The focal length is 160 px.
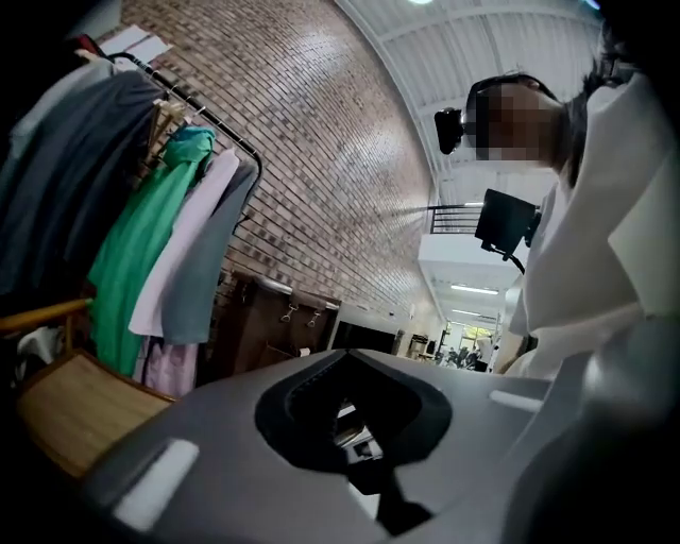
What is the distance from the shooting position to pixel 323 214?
1119 millimetres

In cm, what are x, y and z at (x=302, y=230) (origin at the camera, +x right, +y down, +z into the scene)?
(-25.5, -26.6, 100.8)

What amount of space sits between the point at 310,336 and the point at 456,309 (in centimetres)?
541.6

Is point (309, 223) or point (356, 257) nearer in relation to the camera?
point (309, 223)

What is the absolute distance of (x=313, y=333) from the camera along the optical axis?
1.825 feet

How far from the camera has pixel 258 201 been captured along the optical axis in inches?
30.69

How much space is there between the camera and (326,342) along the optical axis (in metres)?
0.583

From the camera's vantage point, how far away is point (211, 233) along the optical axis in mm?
327

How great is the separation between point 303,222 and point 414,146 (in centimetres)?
296.3

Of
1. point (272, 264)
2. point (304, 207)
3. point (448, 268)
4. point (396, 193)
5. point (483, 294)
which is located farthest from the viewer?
point (483, 294)

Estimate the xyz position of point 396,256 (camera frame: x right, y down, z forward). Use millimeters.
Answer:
(743, -194, 2095)

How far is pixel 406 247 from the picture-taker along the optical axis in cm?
232.1

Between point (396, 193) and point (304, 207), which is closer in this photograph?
point (304, 207)

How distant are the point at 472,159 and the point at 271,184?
4418 millimetres

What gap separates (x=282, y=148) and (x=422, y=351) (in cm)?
409.9

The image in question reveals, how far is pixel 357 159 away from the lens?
1321 millimetres

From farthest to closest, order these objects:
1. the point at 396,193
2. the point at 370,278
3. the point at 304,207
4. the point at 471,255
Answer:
the point at 471,255, the point at 396,193, the point at 370,278, the point at 304,207

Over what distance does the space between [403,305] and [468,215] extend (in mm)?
2353

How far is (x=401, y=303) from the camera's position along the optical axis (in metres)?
2.415

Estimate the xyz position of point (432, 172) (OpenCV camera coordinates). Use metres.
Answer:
(2.177, -2.351, 3.187)

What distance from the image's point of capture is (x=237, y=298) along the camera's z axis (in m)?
0.520

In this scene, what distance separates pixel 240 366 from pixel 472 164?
489.5 centimetres

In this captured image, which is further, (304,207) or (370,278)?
(370,278)
